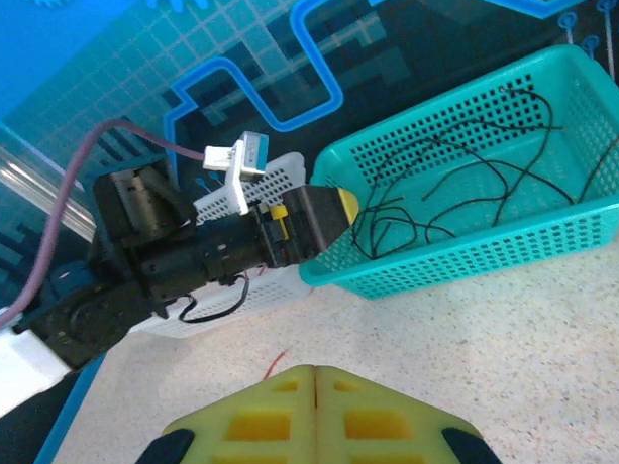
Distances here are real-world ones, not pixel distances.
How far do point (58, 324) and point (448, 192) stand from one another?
18.96 inches

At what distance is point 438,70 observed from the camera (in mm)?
524

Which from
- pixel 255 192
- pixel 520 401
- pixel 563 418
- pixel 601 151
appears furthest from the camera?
pixel 255 192

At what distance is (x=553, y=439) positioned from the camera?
0.322 metres

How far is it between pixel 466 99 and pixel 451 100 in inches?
0.69

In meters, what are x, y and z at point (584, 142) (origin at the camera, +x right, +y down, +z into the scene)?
(0.307, -0.100, 0.438)

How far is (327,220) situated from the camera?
343mm

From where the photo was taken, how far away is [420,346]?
1.437 feet

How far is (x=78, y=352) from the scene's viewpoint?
0.964 feet

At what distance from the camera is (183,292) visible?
0.343m

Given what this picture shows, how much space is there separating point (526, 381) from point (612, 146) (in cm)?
22.9

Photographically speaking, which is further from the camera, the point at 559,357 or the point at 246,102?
the point at 246,102

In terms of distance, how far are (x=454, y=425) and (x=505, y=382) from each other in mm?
362

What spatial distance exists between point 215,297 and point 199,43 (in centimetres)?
35.3

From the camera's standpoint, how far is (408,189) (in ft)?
1.977

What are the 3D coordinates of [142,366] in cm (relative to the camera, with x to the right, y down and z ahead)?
(-30.0, 24.3, 70.3)

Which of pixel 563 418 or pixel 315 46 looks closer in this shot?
pixel 563 418

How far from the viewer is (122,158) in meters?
0.750

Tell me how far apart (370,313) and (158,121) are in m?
0.473

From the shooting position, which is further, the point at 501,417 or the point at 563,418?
the point at 501,417

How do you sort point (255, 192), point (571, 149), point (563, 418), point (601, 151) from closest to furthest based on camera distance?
point (563, 418), point (601, 151), point (571, 149), point (255, 192)

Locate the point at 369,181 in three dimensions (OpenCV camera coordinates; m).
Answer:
(0.094, -0.080, 0.624)

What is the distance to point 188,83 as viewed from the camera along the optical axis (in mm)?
605
